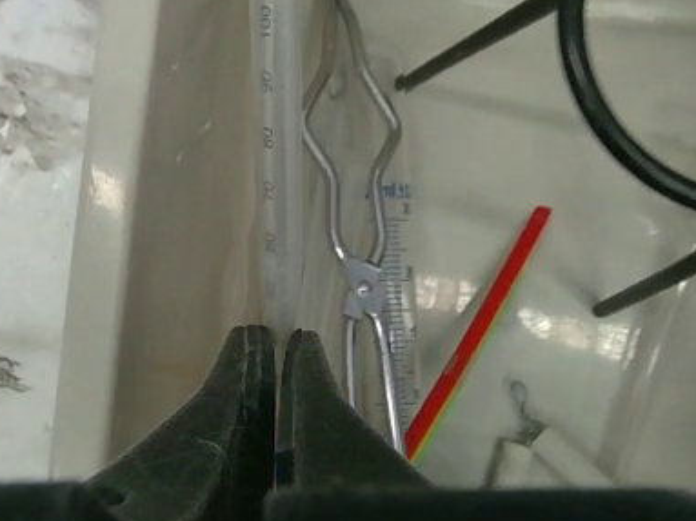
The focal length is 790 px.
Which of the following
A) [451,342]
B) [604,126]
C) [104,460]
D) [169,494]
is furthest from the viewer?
[451,342]

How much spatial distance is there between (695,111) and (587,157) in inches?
1.65

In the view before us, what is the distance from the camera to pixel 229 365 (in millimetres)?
119

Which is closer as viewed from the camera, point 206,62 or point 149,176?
point 149,176

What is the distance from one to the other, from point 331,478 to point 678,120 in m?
0.249

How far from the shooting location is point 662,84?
0.286 m

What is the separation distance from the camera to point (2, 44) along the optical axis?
0.942ft

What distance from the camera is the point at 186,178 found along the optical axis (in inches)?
6.43

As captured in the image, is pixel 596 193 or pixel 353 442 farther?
pixel 596 193

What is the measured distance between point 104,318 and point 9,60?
189 mm

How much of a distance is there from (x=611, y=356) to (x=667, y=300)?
2.8 centimetres

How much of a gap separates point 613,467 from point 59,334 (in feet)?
0.670

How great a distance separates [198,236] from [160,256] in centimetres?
1.9

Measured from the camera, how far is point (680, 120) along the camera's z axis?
0.938 ft

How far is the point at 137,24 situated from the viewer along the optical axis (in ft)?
0.463

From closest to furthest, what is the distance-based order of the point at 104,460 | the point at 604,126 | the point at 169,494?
the point at 169,494 → the point at 104,460 → the point at 604,126

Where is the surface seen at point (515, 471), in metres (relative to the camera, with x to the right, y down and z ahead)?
(0.057, 0.072, 0.275)

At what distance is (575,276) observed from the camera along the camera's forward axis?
0.284m

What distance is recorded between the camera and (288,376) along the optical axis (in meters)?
0.116

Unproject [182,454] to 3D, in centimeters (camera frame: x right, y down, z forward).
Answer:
(-1.8, 2.1, 8.6)

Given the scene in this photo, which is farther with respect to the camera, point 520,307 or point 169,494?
point 520,307

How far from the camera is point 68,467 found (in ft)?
0.458

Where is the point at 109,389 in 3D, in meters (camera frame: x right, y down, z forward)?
(-0.043, 0.023, 0.139)
